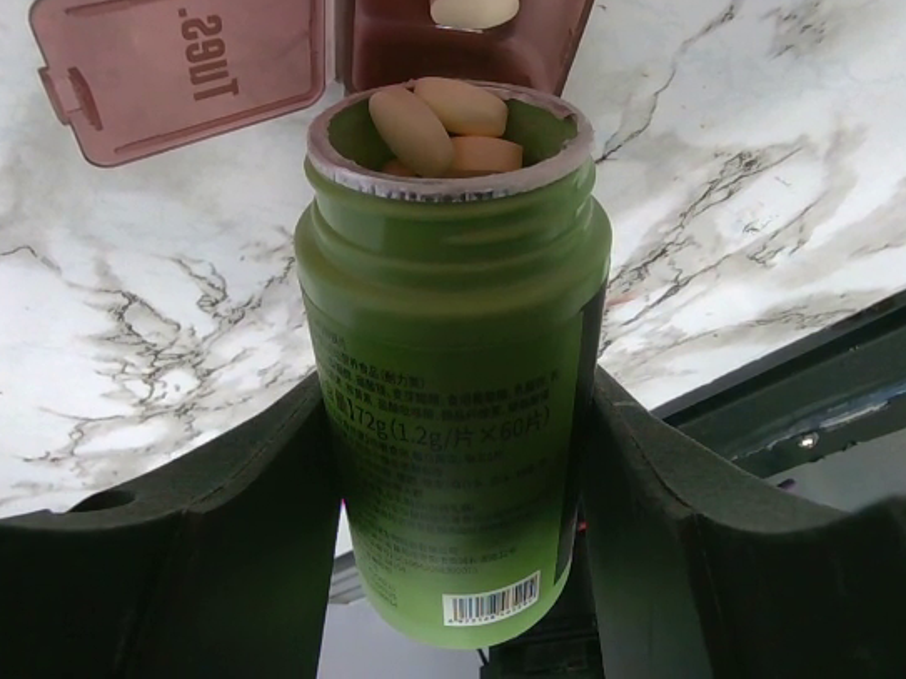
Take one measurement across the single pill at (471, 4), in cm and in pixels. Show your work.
True span ≈ 1.6 cm
Opposite edges: (429, 4), (518, 4)
Span in the image = 518 - 429 = 89 px
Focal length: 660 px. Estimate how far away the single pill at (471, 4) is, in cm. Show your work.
Distance = focal length * true span / span in the image = 660 * 1.6 / 89 = 11.9 cm
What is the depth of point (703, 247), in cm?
20.1
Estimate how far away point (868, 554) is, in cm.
3.4
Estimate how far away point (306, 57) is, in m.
0.10
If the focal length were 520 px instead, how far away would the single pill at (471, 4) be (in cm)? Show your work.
Distance = focal length * true span / span in the image = 520 * 1.6 / 89 = 9.3 cm
